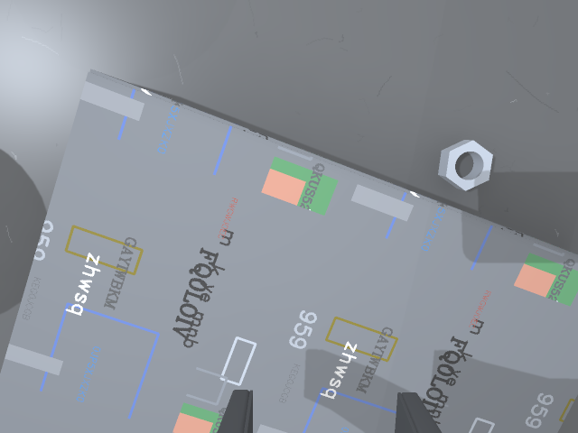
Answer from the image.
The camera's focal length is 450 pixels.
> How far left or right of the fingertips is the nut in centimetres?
6.2 cm right.
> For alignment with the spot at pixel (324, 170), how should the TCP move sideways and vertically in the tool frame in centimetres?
0.2 cm right, 5.9 cm up.
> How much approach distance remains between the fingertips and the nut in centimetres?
6.9 cm.
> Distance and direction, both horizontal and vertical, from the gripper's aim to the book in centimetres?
1.4 cm left, 2.1 cm up.
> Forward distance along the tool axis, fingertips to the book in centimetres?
3.5 cm.
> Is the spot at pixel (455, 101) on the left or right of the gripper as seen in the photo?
Right.
